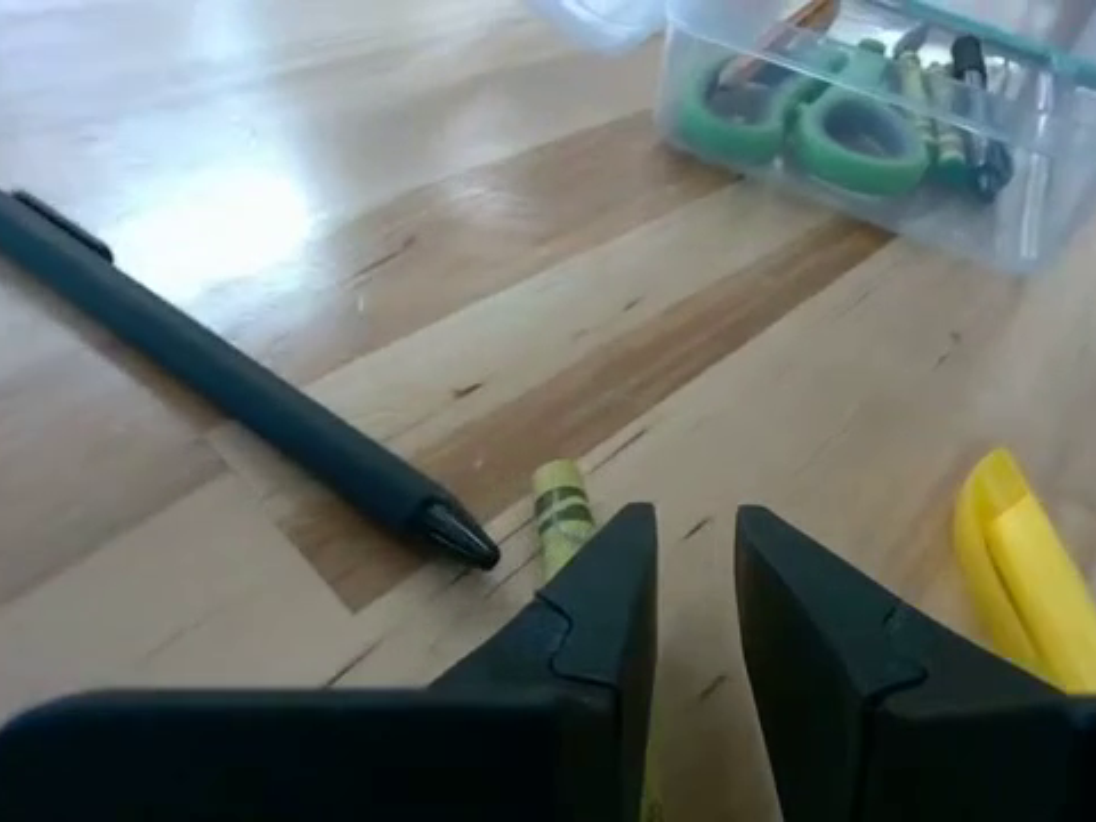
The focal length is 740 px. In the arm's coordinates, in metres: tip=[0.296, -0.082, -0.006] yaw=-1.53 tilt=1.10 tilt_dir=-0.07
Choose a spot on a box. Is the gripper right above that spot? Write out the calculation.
Box: pixel (898, 129)
Spot straight below the gripper: (691, 567)
Gap right in the image ≈ 0.057 m
Gap up in the image ≈ 0.125 m
Image right, in the arm's axes = (cos(yaw), sin(yaw)) = (cos(-1.53), sin(-1.53)) = (0.041, -0.999)
Image up, in the arm's axes = (-sin(yaw), cos(yaw)) = (0.999, 0.041)
Move = gap right × image right + gap up × image up = 0.057 × (0.041, -0.999) + 0.125 × (0.999, 0.041) = (0.127, -0.052) m
Goal = tip + move = (0.296, -0.082) + (0.127, -0.052) = (0.423, -0.134) m
Distance to move = √(0.127² + (-0.052)²) = 0.137 m
Lined up (within 0.02 m)? 0.137 ≥ 0.02, so no
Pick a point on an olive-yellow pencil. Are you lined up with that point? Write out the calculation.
Olive-yellow pencil: pixel (565, 505)
Spot straight below the gripper: (691, 567)
Gap right in the image ≈ -0.020 m
Gap up in the image ≈ 0.009 m
Image right, in the arm's axes = (cos(yaw), sin(yaw)) = (cos(-1.53), sin(-1.53)) = (0.041, -0.999)
Image up, in the arm's axes = (-sin(yaw), cos(yaw)) = (0.999, 0.041)
Move = gap right × image right + gap up × image up = -0.020 × (0.041, -0.999) + 0.009 × (0.999, 0.041) = (0.008, 0.020) m
Goal = tip + move = (0.296, -0.082) + (0.008, 0.020) = (0.304, -0.062) m
Distance to move = √(0.008² + 0.020²) = 0.022 m
Lined up (within 0.02 m)? 0.022 ≥ 0.02, so no
